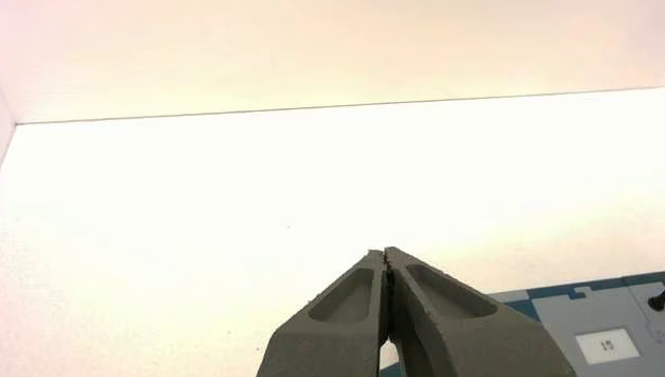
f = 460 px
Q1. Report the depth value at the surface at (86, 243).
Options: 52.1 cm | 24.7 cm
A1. 52.1 cm

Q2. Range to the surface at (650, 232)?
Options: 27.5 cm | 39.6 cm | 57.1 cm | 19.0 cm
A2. 57.1 cm

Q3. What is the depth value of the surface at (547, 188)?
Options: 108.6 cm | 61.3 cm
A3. 61.3 cm

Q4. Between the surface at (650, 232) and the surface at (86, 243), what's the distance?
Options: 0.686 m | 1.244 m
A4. 0.686 m

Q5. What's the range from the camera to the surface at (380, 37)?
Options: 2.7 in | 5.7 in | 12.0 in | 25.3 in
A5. 25.3 in

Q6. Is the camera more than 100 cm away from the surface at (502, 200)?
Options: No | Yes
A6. No

